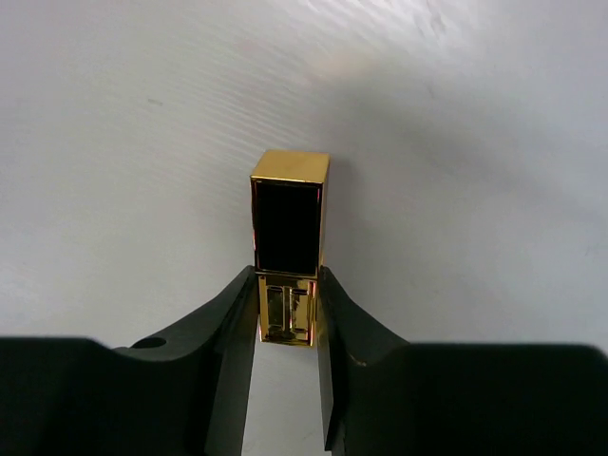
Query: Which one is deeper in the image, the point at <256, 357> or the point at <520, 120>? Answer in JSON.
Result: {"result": "point at <256, 357>"}
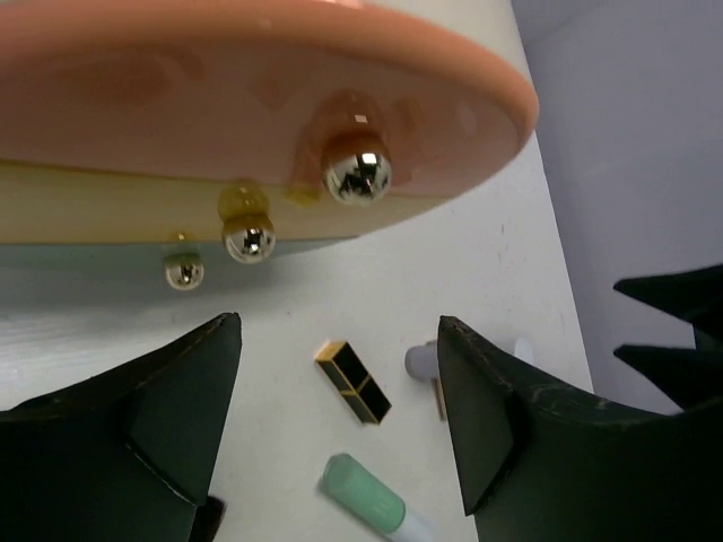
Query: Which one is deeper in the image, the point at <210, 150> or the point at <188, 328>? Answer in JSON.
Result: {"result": "point at <188, 328>"}
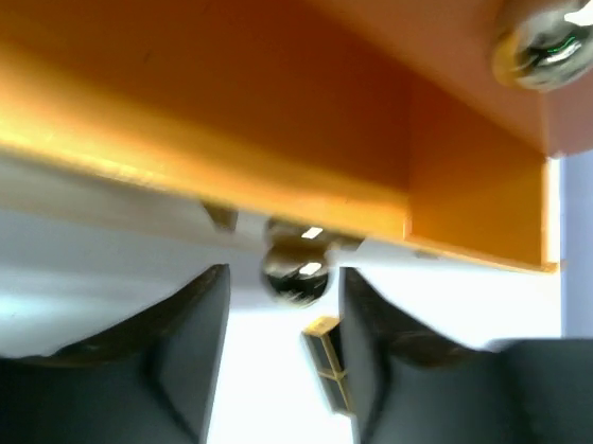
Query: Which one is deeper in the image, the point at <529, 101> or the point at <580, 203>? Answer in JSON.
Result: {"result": "point at <580, 203>"}
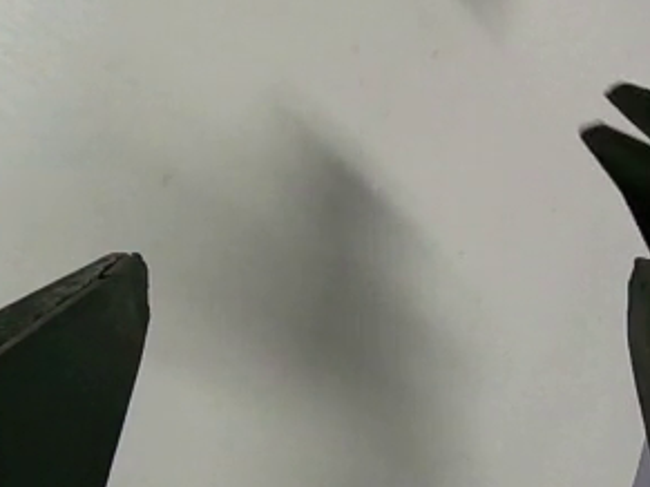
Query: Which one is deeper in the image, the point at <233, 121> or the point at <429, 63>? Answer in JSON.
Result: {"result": "point at <429, 63>"}
